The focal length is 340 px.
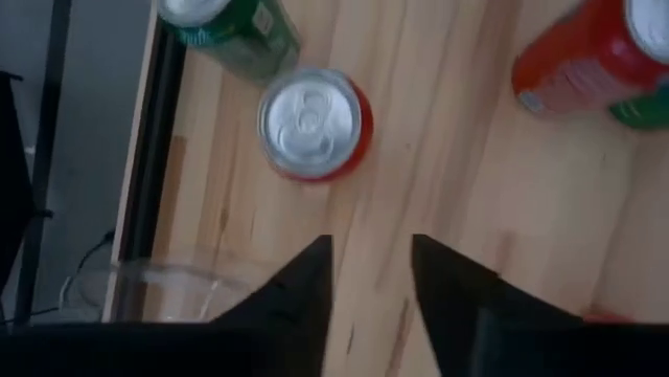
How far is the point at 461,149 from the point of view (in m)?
0.28

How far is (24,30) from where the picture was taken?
4.244ft

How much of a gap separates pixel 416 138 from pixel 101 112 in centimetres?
139.8

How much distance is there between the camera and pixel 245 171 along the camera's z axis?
303 millimetres

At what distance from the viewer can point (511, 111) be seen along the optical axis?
27.1 centimetres

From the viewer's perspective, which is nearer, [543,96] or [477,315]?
[477,315]

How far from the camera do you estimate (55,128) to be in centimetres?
130.1

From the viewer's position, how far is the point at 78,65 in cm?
127.0

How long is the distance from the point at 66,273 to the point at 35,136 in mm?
554

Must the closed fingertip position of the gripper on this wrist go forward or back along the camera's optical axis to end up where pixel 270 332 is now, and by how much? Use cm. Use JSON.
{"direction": "back", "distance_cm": 6.5}

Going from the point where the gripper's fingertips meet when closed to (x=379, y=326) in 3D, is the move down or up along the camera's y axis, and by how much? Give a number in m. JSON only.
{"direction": "down", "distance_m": 0.098}

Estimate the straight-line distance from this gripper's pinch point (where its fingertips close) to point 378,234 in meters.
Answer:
0.18

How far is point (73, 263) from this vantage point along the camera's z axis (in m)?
1.33

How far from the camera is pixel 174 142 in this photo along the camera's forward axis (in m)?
0.31

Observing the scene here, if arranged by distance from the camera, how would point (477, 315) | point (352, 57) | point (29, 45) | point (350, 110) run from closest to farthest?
point (477, 315) < point (350, 110) < point (352, 57) < point (29, 45)

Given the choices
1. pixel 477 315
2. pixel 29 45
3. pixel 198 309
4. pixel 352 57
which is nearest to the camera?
pixel 477 315

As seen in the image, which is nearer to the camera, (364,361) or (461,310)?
(461,310)

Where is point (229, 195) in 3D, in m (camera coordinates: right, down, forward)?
(-0.097, 0.003, 0.307)

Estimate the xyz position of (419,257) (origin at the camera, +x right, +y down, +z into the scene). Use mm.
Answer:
(23, 18, 95)

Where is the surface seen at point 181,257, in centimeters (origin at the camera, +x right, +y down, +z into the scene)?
(-14.6, 6.1, 31.7)

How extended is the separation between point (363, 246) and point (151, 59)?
9.73 inches

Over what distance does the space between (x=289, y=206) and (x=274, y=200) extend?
0.047ft

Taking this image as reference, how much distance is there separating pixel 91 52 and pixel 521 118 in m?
1.53

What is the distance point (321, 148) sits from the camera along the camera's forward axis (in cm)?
17.0

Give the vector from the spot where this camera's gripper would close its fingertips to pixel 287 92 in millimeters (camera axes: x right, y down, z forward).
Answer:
(-35, -69, 62)

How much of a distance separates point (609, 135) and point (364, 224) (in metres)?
0.21
